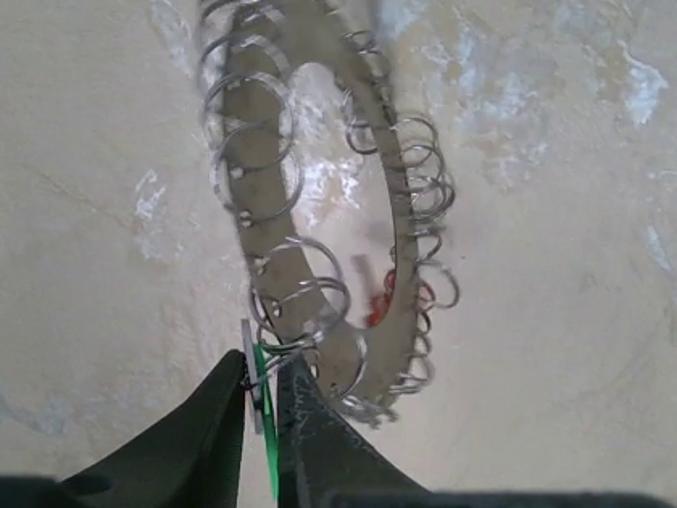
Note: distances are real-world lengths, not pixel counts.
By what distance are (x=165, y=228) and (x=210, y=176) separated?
3.6 cm

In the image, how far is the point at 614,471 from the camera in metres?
0.337

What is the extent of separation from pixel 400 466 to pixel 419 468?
11 millimetres

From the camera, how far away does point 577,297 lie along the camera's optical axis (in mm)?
294

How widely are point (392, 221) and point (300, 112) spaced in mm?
63

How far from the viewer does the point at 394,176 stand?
27.4cm

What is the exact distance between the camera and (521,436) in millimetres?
332

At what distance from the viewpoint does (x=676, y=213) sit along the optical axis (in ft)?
0.896

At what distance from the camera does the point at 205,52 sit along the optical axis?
25.1 cm

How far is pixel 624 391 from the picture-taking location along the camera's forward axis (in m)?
0.315

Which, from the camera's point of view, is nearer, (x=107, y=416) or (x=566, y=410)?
(x=566, y=410)

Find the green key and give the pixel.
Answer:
(268, 424)

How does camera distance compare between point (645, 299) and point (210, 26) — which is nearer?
point (210, 26)

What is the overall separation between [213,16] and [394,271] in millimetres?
134

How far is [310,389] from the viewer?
4.46 inches

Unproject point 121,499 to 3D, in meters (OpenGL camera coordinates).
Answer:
(-0.022, -0.025, -0.063)

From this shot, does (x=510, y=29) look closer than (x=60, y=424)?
Yes

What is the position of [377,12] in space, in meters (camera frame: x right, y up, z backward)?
(0.015, 0.094, -0.246)
